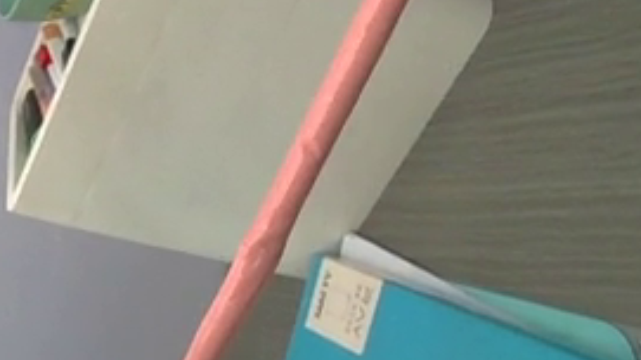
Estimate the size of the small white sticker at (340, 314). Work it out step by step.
Actual size ~ 5.9 cm
Edge pixels: (334, 343), (352, 269)
Size in pixels = sqrt((352 - 334)**2 + (343 - 269)**2) = 76 px
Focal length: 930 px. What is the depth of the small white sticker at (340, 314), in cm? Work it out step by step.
Depth = focal length * actual size / size in pixels = 930 * 5.9 / 76 = 72.2 cm
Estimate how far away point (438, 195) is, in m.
0.69
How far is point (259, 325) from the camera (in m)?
0.87
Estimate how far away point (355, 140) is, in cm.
70.5
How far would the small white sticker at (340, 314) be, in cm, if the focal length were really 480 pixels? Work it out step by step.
Depth = focal length * actual size / size in pixels = 480 * 5.9 / 76 = 37.3 cm
